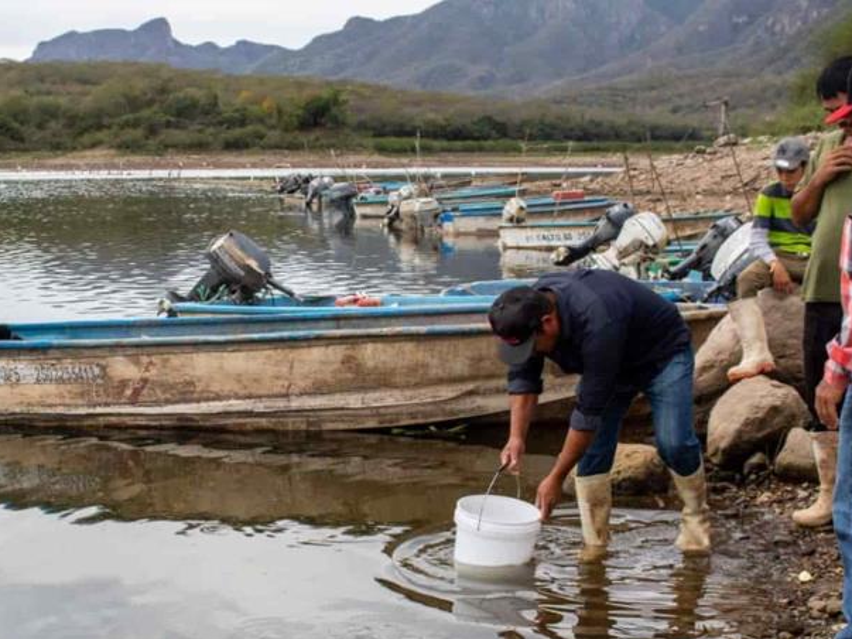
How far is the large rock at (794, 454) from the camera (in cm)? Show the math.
Edges: (796, 427), (797, 482)
Physical size ~ 32.7 cm
Size in pixels = sqrt((797 - 796)**2 + (482 - 427)**2) = 55 px
Focal length ~ 1190 px
Depth = focal length * physical size / size in pixels = 1190 * 32.7 / 55 = 707.5 cm
